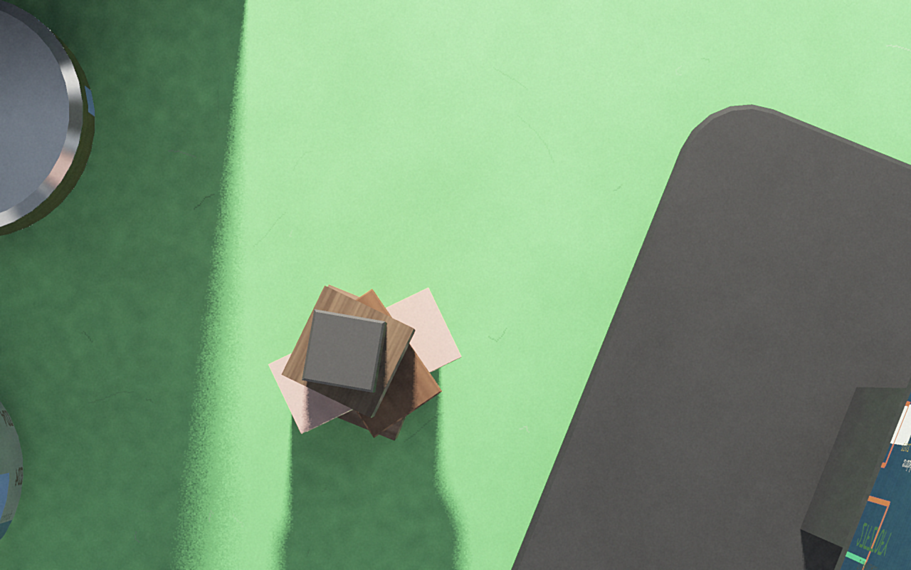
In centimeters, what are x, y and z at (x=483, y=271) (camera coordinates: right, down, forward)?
(1.0, -0.5, 80.6)

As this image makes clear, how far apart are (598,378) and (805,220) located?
0.310 ft

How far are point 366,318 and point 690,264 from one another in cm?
16.2

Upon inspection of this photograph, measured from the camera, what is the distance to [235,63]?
80.9 cm

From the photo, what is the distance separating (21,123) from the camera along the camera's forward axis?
77.3 centimetres

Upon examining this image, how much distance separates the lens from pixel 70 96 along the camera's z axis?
774 millimetres

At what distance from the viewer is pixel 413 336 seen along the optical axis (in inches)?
28.75

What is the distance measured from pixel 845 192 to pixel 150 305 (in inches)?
10.10

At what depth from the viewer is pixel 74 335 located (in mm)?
805

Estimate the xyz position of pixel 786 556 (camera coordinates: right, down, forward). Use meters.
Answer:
(0.119, 0.098, 0.792)

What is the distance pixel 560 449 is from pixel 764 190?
0.12 meters

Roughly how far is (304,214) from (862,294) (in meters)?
0.20

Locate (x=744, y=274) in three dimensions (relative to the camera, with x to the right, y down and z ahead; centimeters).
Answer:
(10.5, -0.4, 79.6)

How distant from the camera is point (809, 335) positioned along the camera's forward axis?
2.608 ft

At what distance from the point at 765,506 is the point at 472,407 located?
112 mm

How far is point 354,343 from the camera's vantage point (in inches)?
25.96

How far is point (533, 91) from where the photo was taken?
31.84 inches

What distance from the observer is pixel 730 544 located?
2.598ft
